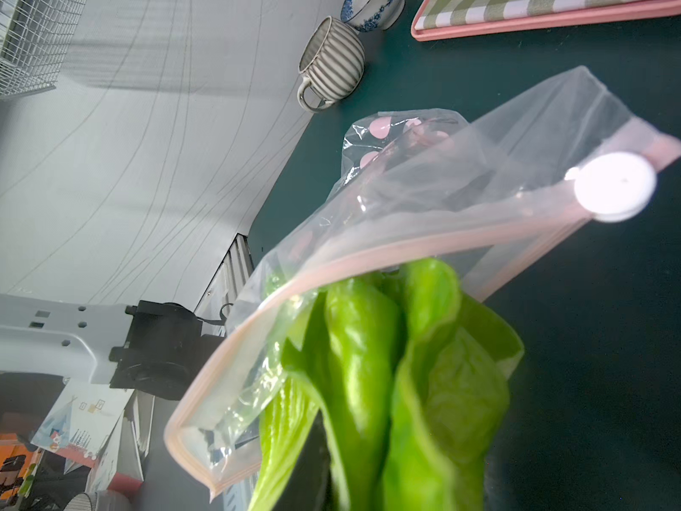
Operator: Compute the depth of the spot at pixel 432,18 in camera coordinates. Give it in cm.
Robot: ~33.3 centimetres
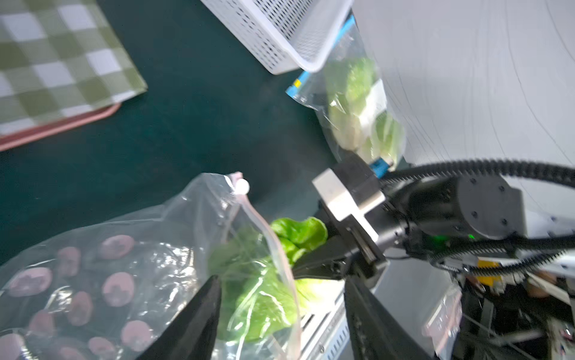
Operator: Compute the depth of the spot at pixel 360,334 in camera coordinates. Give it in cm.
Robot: ~8.1 centimetres
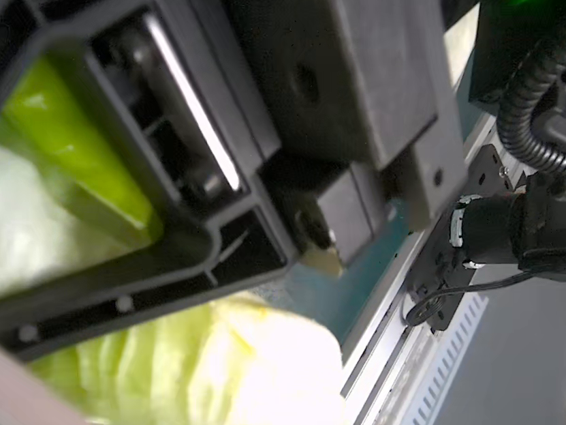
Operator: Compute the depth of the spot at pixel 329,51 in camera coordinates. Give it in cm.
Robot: ~6.7 centimetres
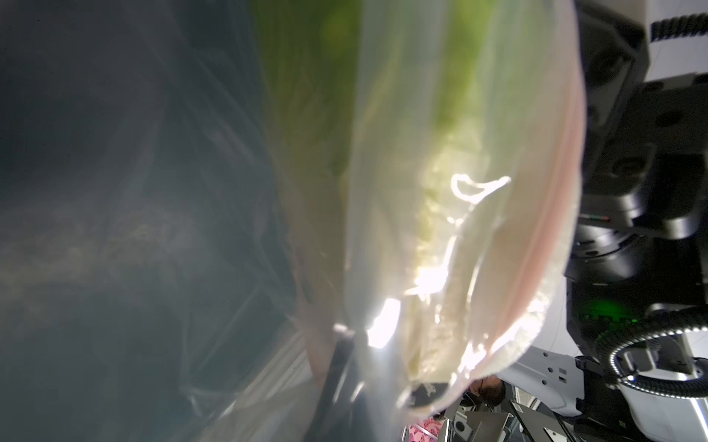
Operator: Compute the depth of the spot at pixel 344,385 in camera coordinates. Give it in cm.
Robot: ~7.1 centimetres
